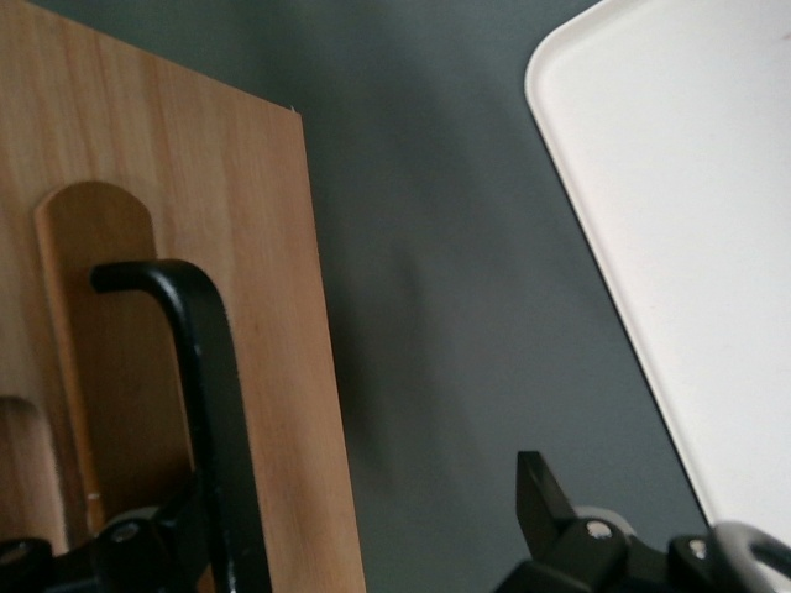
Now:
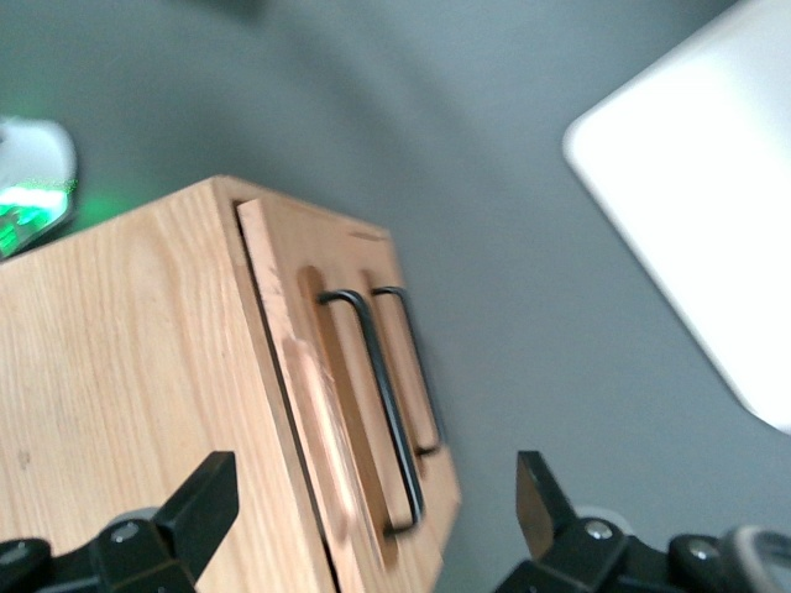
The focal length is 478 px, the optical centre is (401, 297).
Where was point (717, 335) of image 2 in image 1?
[727, 430]
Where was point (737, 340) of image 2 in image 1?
[759, 446]
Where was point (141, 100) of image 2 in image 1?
out of view
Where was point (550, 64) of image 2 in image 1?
out of view
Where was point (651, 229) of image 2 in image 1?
[661, 235]
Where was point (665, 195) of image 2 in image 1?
[698, 182]
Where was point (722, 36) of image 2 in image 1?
out of view
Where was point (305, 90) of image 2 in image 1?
out of view
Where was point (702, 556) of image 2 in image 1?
on the gripper
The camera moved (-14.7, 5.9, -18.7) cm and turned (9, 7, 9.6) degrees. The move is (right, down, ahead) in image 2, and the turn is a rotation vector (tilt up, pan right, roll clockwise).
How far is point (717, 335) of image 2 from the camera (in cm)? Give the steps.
Same point in image 1: (727, 430)
Lens distortion: small
Without the rotation = (727, 430) rotated by (-9, -7, -9.6) degrees = (683, 450)
Shift in y = 450 - 335 = 115 px
Pixels from centre = 450 - 297 = 153 px
Depth = (focal length × move down - pixels from centre × move ahead) / shift = (478 × 5.9 - 153 × (-18.7)) / 115 = (2820.2 - (-2861.1)) / 115 = 5681.3 / 115 = 49.4 cm
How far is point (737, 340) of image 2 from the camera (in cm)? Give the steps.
Same point in image 1: (759, 446)
Lens distortion: small
Without the rotation = (759, 446) rotated by (-9, -7, -9.6) degrees = (715, 460)
Shift in y = 460 - 340 = 120 px
Pixels from centre = 460 - 297 = 163 px
Depth = (focal length × move down - pixels from centre × move ahead) / shift = (478 × 5.9 - 163 × (-18.7)) / 120 = (2820.2 - (-3048.1)) / 120 = 5868.3 / 120 = 48.9 cm
